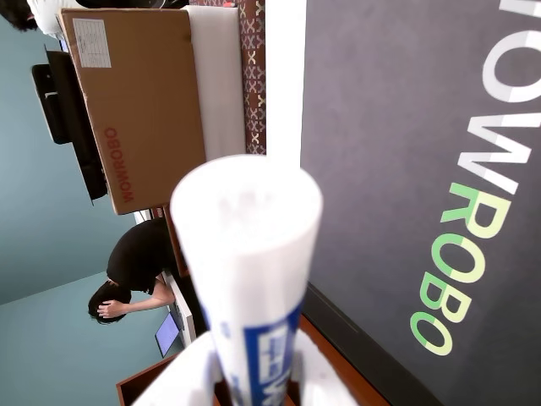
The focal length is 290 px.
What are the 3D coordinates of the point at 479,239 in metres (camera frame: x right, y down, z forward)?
(0.150, 0.023, 0.210)

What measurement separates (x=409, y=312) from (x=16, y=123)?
311.0cm

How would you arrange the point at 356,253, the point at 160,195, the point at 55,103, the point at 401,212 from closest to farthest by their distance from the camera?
the point at 401,212
the point at 356,253
the point at 55,103
the point at 160,195

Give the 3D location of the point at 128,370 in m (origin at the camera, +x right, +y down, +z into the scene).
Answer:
(-1.027, 1.188, 2.141)

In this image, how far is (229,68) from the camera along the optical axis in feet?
2.623

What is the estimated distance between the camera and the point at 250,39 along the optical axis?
714 millimetres

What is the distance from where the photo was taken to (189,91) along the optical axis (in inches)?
30.67

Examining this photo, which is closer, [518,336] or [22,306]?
[518,336]

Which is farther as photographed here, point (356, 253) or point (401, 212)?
point (356, 253)

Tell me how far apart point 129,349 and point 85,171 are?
2023 millimetres

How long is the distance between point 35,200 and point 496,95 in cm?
330.2

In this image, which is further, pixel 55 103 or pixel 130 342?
pixel 130 342

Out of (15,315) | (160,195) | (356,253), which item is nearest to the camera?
(356,253)

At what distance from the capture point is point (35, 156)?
250.2cm

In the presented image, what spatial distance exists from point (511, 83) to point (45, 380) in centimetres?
289.5

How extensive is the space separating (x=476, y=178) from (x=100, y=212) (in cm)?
326.3

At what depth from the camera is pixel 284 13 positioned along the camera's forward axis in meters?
0.326

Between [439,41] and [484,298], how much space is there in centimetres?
18.6

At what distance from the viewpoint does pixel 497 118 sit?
0.598 feet

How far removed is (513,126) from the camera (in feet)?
0.578

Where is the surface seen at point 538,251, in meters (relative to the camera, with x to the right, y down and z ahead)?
(0.167, 0.028, 0.180)

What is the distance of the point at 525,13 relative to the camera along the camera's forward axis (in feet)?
0.512

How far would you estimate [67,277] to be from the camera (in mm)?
2995
